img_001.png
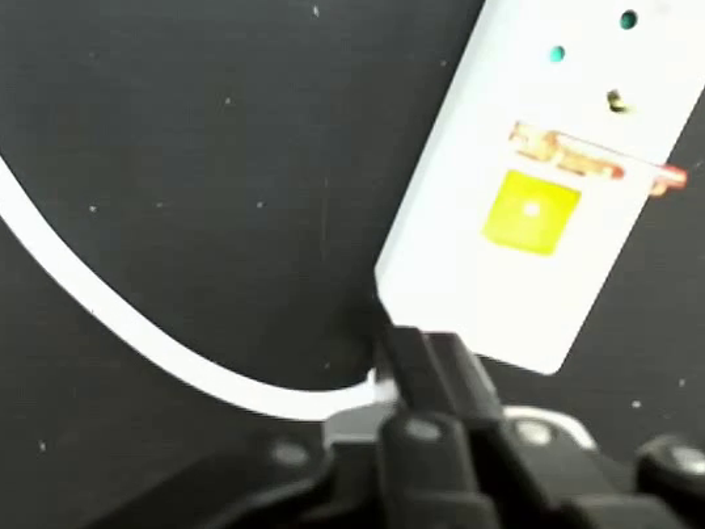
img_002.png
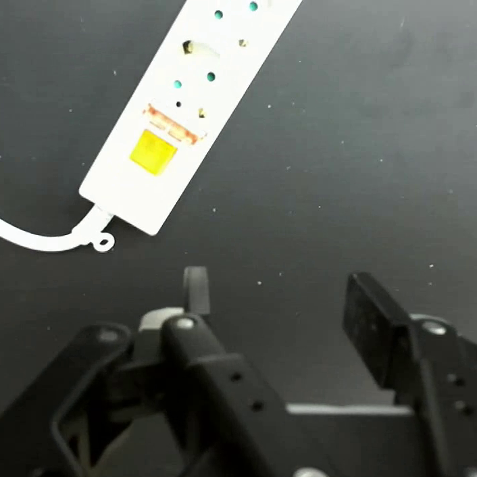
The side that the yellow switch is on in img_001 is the right.
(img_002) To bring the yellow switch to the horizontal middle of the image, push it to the right.
